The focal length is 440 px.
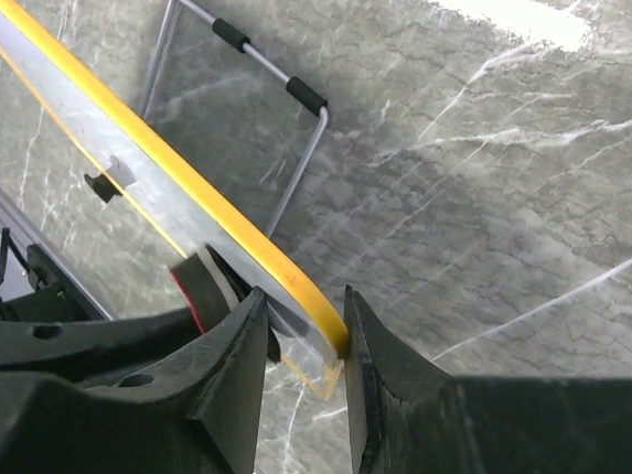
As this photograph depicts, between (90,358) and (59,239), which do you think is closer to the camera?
(90,358)

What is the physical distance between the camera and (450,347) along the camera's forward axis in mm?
243

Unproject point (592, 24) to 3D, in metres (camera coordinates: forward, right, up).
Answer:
(0.170, 0.110, 0.084)

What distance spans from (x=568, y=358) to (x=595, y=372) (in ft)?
0.040

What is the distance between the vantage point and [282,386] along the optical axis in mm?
341

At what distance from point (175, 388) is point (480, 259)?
0.187 meters

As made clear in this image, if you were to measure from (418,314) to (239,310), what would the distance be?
15.6 centimetres

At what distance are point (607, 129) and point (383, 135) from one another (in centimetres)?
10.4

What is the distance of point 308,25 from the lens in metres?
0.248

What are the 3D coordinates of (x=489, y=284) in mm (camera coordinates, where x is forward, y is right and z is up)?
(221, 89, -25)

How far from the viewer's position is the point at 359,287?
0.889 ft

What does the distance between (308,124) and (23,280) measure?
0.558 m

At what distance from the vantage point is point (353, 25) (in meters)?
0.231

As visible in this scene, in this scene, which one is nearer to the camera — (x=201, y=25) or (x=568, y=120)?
(x=568, y=120)

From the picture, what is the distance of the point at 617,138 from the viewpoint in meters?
0.174

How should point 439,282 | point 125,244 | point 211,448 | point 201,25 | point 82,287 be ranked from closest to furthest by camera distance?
point 211,448 < point 439,282 < point 201,25 < point 125,244 < point 82,287

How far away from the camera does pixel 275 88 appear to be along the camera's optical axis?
273mm

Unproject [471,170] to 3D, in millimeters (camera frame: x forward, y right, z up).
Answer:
(212, 77, 33)

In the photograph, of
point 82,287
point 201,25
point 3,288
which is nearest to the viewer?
point 201,25

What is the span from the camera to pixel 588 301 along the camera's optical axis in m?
0.195

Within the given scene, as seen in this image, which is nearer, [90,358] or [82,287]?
[90,358]

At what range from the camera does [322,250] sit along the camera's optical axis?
0.923ft

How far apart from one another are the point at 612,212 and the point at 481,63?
87 mm
